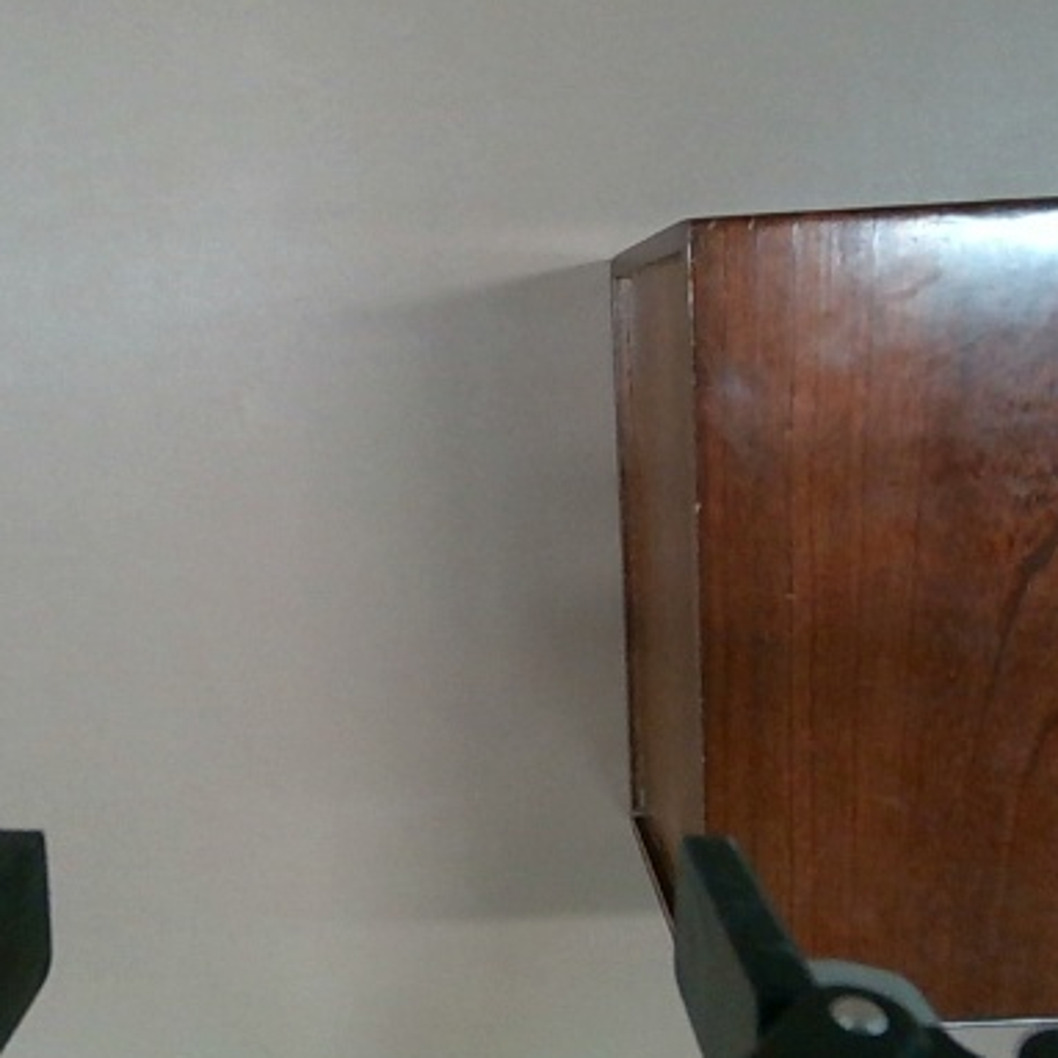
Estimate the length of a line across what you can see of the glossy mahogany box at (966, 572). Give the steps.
Actual size ≈ 33.4 cm
Endpoints: (957, 208), (979, 1015)
Size in pixels = sqrt((979 - 957)^2 + (1015 - 208)^2) = 807 px
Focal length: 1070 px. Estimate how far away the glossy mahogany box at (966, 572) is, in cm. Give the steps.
Depth = focal length * actual size / size in pixels = 1070 * 33.4 / 807 = 44.3 cm
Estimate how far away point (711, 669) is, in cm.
43.3
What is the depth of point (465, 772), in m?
0.659
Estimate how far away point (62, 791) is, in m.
0.667
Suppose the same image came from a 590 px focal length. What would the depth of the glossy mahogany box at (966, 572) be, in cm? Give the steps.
Depth = focal length * actual size / size in pixels = 590 * 33.4 / 807 = 24.4 cm
